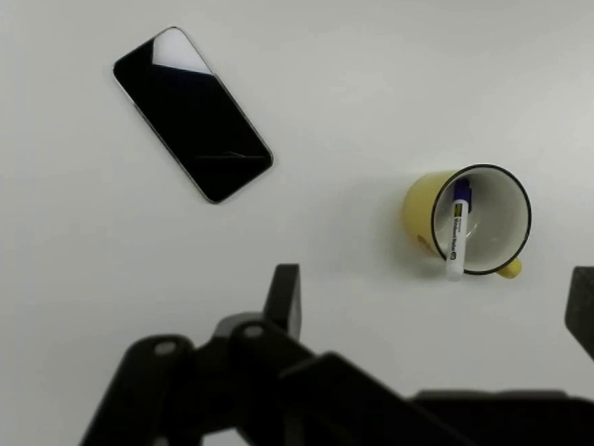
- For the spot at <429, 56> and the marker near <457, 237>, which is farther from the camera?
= spot at <429, 56>
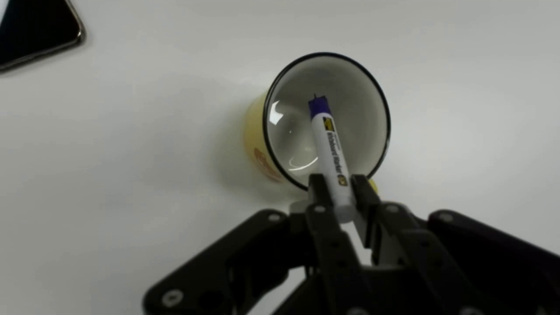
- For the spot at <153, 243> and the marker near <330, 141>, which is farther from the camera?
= spot at <153, 243>
